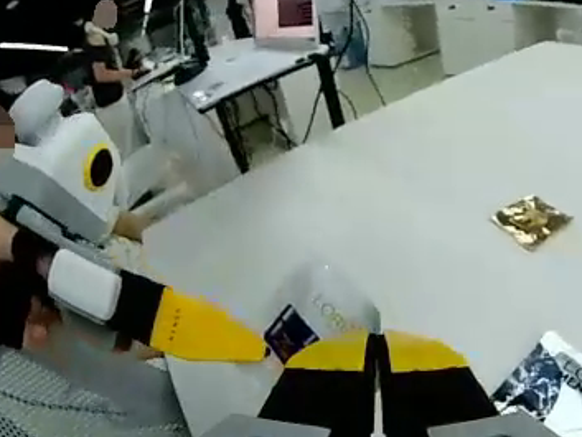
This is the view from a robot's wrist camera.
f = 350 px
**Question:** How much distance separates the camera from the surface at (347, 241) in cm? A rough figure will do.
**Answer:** 35 cm

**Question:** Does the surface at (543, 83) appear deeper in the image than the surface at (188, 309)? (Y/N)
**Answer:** Y

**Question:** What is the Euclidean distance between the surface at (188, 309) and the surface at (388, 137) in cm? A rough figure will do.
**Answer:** 45 cm

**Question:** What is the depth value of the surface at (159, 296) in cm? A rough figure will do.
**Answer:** 13 cm

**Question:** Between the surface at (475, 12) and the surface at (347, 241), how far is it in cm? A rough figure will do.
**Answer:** 262 cm

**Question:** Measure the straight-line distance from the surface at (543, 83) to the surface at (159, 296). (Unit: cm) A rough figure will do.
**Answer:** 73 cm

